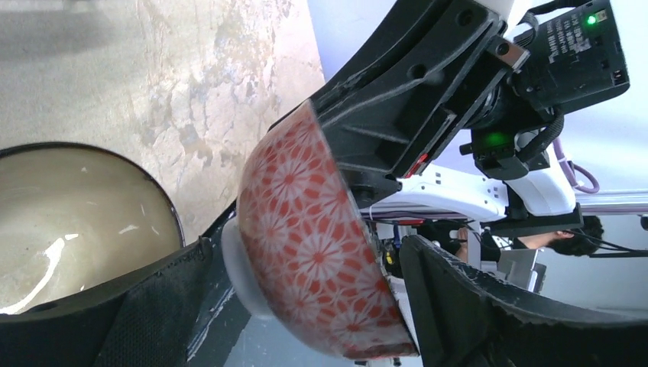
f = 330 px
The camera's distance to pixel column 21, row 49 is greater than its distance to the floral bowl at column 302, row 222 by 0.089 m.
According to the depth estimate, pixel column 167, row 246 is 0.207 m from the camera.
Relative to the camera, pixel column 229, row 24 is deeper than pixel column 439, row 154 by 0.165 m.
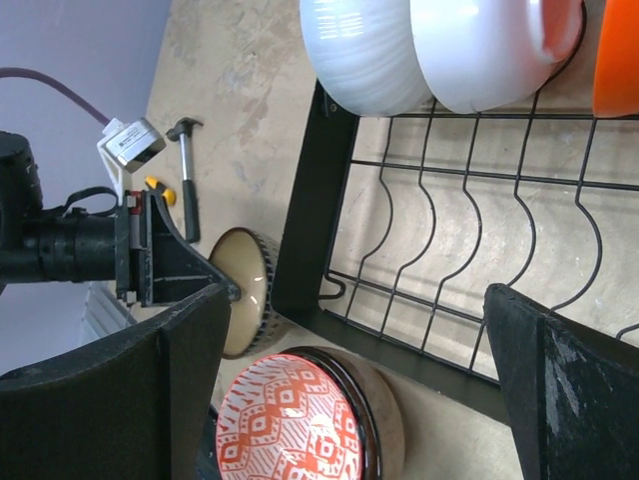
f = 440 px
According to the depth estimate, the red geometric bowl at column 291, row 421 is 0.331 m from the camera.
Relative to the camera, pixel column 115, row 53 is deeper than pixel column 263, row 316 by 0.317 m.
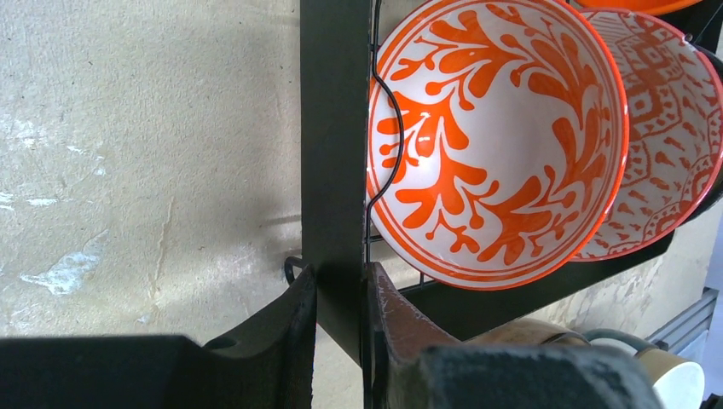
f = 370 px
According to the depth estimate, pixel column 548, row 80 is 0.154 m from the camera.
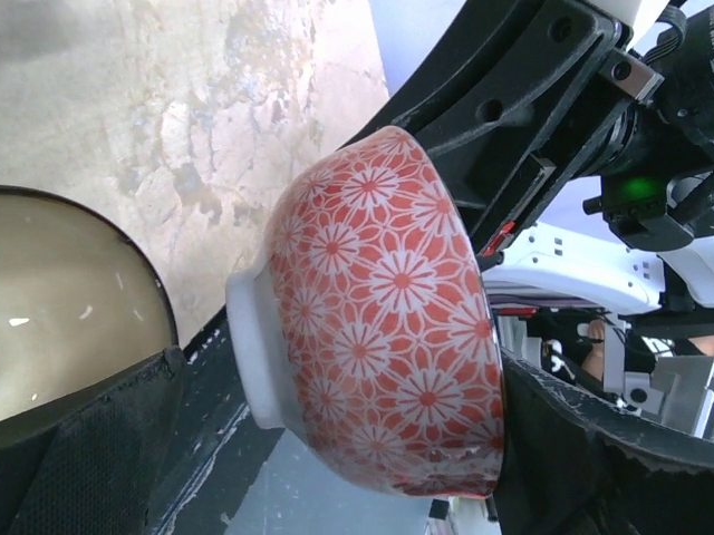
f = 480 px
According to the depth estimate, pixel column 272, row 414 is 0.125 m from the camera.
